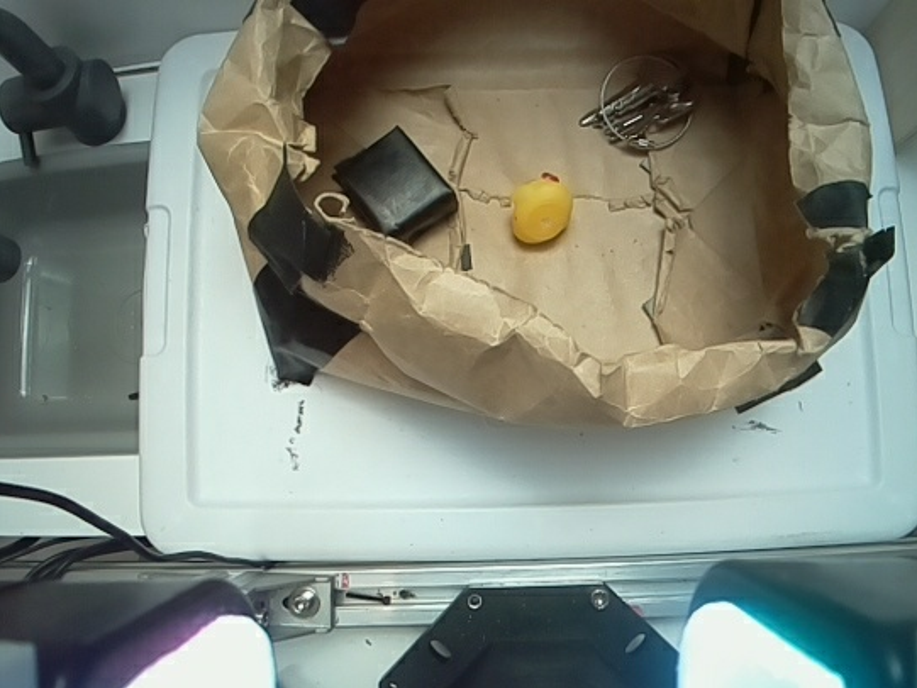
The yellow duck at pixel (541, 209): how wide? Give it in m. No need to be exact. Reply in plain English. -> It measures about 0.03m.
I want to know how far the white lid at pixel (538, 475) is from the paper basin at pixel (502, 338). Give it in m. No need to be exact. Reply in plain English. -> It comes to 0.12m.
